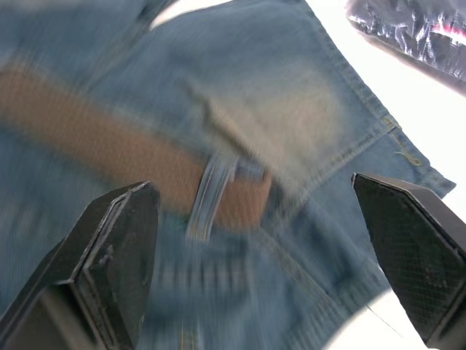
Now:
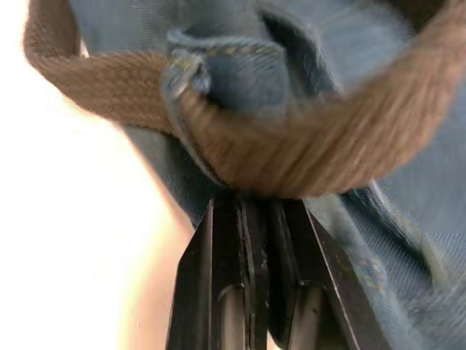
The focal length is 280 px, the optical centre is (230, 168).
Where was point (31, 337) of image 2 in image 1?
out of view
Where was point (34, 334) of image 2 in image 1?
out of view
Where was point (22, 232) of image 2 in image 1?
out of view
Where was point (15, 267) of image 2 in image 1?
out of view
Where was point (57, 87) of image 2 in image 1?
out of view
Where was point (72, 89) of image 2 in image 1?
out of view
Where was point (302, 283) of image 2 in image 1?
on the gripper
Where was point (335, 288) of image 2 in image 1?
on the gripper
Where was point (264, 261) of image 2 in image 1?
on the gripper
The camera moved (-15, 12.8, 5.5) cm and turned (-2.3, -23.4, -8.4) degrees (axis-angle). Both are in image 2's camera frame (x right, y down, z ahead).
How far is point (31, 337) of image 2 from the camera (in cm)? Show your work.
In image 1: out of view, so can't triangulate
Depth by eye ≈ 10.5 cm
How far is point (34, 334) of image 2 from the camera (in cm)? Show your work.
In image 1: out of view, so can't triangulate
Depth by eye ≈ 10.6 cm
